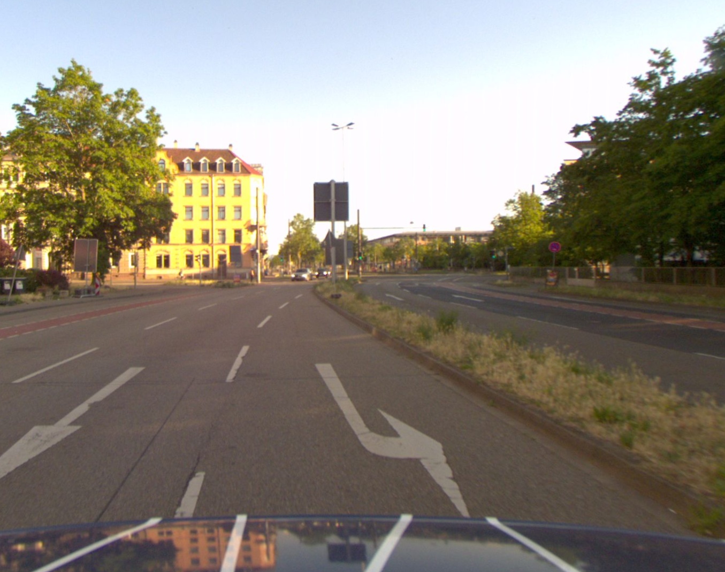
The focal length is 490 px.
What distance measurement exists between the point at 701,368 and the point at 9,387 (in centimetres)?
1049

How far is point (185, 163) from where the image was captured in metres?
66.8

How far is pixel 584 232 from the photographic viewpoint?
102 ft

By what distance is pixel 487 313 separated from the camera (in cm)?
1738

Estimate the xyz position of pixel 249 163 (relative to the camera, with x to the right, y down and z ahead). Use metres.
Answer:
(-17.95, -18.61, 71.77)

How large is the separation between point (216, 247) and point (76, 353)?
200 ft

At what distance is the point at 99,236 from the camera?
105ft

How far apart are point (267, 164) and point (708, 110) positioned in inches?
2333

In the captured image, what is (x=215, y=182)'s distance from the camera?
220 ft

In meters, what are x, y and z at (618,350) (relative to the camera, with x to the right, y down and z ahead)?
(4.47, 1.18, 10.62)

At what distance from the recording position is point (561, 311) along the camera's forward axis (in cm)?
1889

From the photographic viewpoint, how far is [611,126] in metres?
28.3

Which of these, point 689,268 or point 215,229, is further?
point 215,229

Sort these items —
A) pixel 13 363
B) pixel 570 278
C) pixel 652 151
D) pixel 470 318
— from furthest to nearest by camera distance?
pixel 570 278 → pixel 652 151 → pixel 470 318 → pixel 13 363

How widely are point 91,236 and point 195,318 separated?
22274mm

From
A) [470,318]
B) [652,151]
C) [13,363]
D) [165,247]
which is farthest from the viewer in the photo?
[165,247]

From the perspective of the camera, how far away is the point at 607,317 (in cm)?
1745

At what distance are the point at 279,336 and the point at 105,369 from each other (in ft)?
15.0

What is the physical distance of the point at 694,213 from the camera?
67.6ft

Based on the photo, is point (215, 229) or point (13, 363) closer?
point (13, 363)

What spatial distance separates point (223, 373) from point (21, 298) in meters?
19.6

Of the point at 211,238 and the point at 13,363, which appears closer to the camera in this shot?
the point at 13,363

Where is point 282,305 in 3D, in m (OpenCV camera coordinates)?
(-3.56, 0.81, 20.13)
